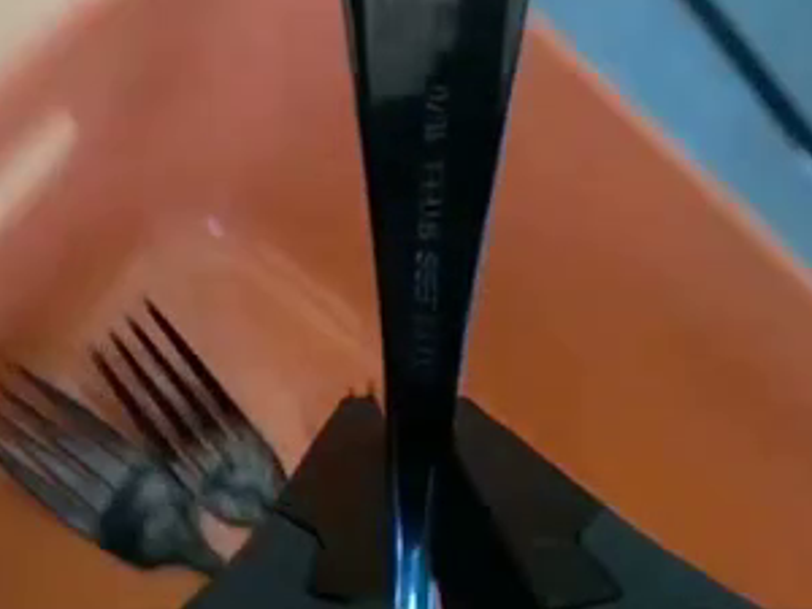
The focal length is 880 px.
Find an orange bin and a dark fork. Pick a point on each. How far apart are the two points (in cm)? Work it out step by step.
Orange bin: at (198, 231), depth ≈ 25.2 cm
Dark fork: at (198, 434), depth ≈ 24.1 cm
Gap in the image plane ≈ 5.6 cm
Depth gap = 25.2 - 24.1 = 1.1 cm
Distance = √(gap in the image plane² + depth gap²) = √(5.6² + 1.1²) = 5.7 cm
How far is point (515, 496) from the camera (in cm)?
7.7
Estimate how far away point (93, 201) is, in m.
0.196
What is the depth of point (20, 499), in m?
0.223
